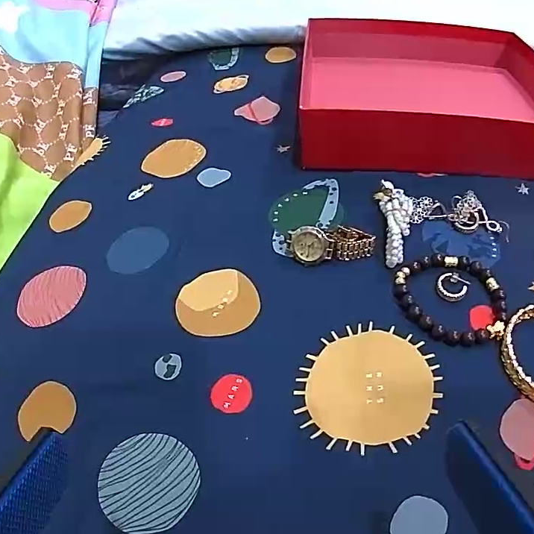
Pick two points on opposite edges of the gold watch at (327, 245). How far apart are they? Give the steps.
True span ≈ 5.0 cm
Opposite edges: (287, 245), (374, 245)
Apparent span = 374 - 287 = 87 px
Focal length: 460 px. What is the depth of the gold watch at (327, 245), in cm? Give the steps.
Depth = focal length · true span / apparent span = 460 · 5.0 / 87 = 26.4 cm
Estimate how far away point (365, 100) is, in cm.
38.6
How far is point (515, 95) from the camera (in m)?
0.387
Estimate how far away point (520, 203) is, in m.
0.279
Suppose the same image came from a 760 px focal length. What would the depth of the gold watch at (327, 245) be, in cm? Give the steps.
Depth = focal length · true span / apparent span = 760 · 5.0 / 87 = 43.7 cm
